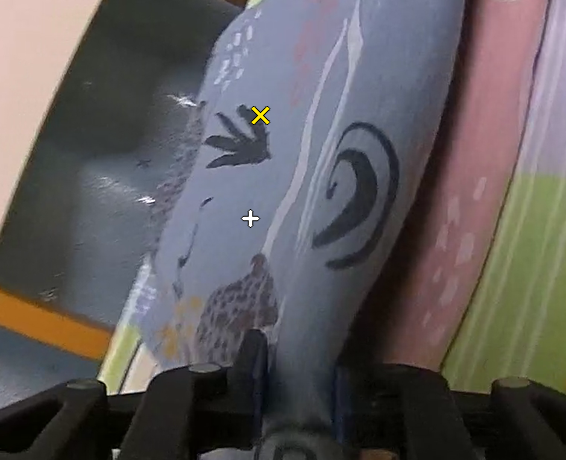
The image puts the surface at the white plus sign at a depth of 21.2 centimetres.
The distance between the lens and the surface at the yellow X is 23.8 centimetres.
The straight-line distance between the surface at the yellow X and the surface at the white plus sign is 5.2 centimetres.
